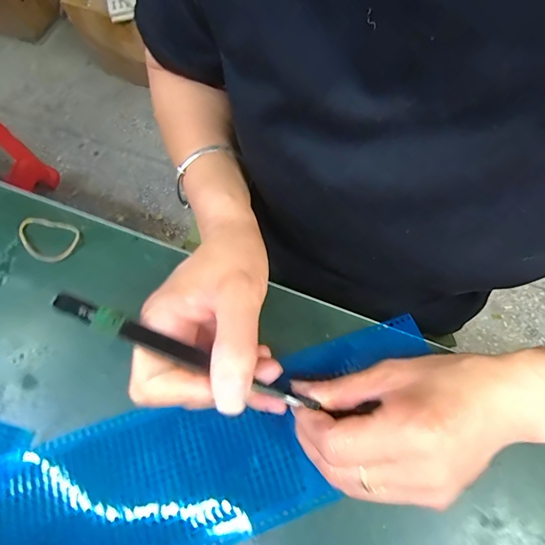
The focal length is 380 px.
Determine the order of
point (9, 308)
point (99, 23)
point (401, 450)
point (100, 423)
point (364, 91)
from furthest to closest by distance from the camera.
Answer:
point (99, 23), point (9, 308), point (100, 423), point (364, 91), point (401, 450)

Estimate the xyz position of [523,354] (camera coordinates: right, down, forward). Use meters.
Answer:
(0.147, 0.048, 0.220)

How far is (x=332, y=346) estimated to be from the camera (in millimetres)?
262

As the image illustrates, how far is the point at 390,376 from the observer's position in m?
0.211

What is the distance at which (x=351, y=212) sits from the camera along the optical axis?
9.94 inches

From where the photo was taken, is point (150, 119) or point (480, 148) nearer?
point (480, 148)

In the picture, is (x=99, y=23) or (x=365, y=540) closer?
(x=365, y=540)

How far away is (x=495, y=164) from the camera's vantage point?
19.1 centimetres

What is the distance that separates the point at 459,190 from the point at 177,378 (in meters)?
0.180

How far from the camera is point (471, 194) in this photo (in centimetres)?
20.6

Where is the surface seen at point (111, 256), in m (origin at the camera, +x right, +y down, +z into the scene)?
(-0.123, -0.012, 0.287)

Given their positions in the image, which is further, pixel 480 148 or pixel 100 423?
pixel 100 423

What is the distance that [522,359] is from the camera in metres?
0.217

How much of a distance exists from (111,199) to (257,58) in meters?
1.125

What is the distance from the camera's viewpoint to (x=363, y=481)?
0.187 m

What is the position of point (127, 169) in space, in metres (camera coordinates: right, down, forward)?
(-0.491, -0.347, 1.268)

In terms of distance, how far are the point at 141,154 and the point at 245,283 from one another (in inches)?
49.08

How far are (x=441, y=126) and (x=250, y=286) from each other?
129 mm

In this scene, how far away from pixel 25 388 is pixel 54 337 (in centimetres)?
3.5

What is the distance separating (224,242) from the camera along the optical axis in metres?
0.220

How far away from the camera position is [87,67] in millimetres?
1374

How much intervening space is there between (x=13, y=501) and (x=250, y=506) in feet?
0.454

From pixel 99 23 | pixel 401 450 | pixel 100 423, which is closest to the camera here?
pixel 401 450
